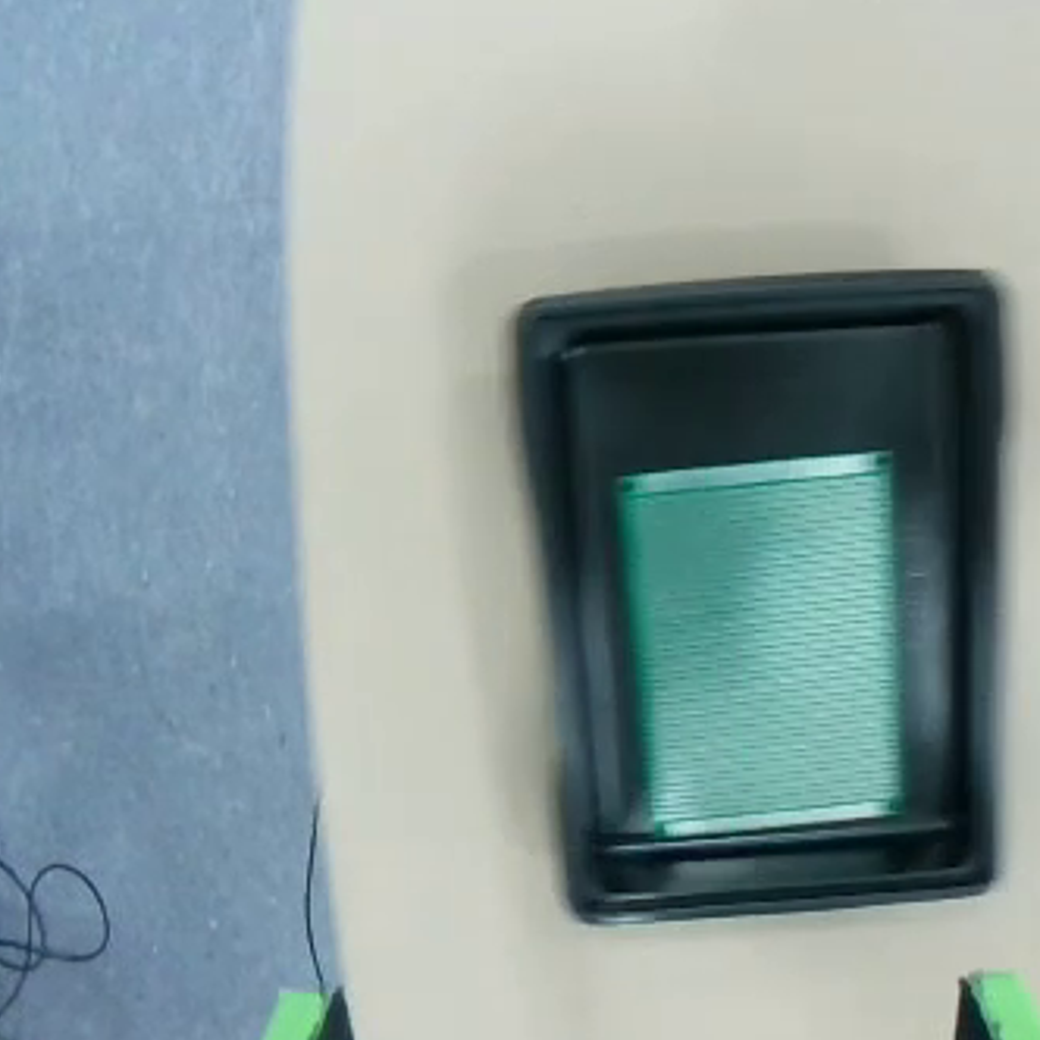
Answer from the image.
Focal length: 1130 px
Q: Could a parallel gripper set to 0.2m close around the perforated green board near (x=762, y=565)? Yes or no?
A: yes
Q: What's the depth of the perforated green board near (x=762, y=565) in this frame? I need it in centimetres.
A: 34.3cm.
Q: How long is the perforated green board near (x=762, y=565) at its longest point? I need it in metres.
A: About 0.117m.
